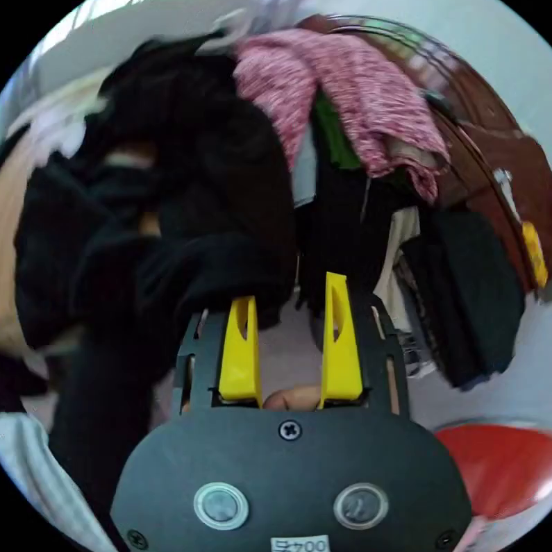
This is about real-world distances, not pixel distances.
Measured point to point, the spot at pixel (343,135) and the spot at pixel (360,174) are 9.5 cm apart.
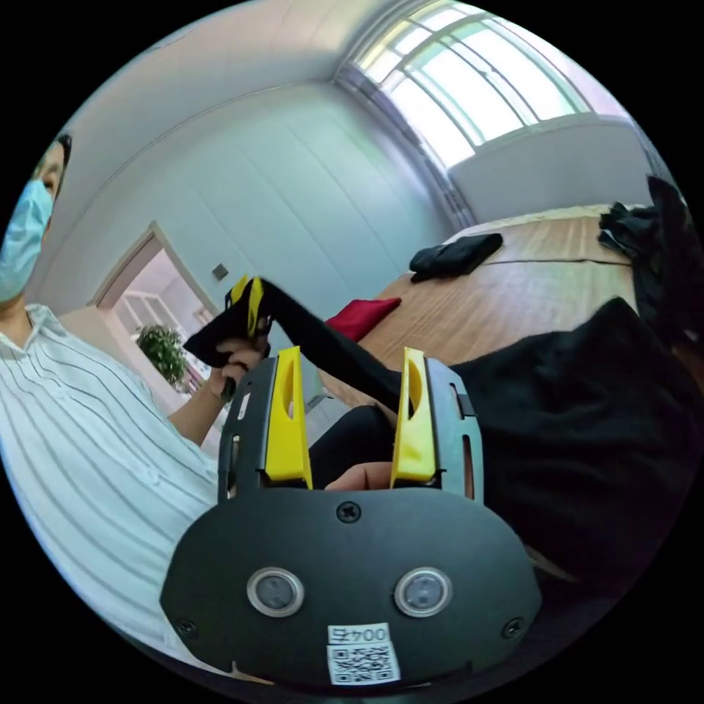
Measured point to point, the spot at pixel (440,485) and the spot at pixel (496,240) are 145.8 cm apart.
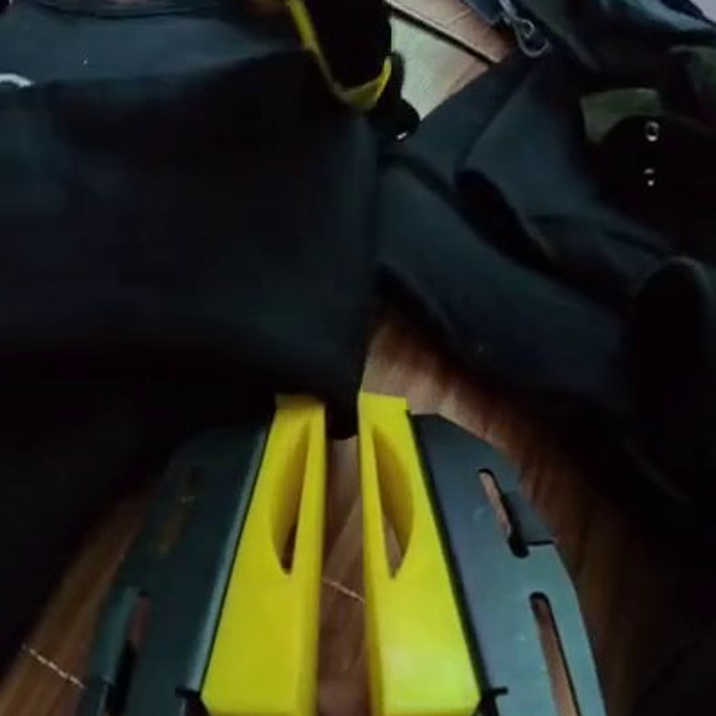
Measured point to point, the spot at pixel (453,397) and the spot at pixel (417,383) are 1.9 cm apart.
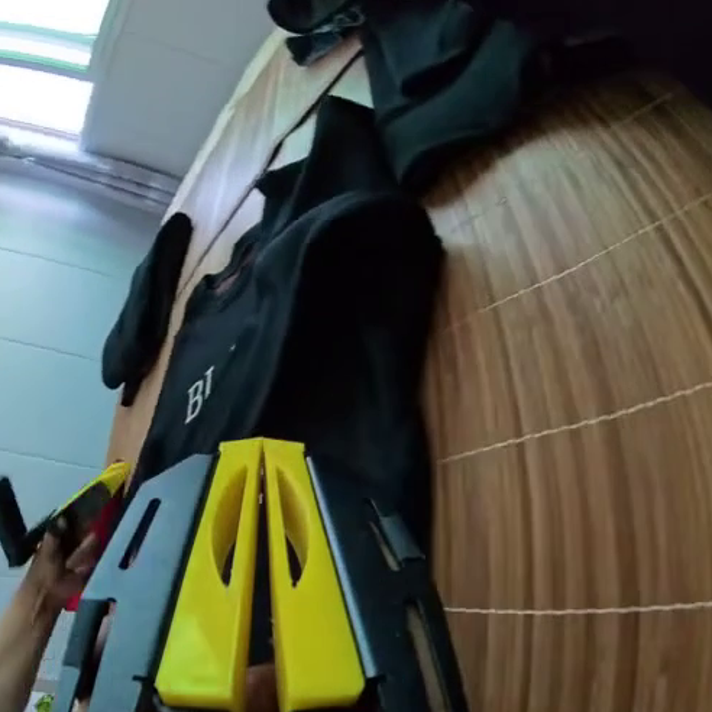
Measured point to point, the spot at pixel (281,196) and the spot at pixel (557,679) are 53.0 cm apart.
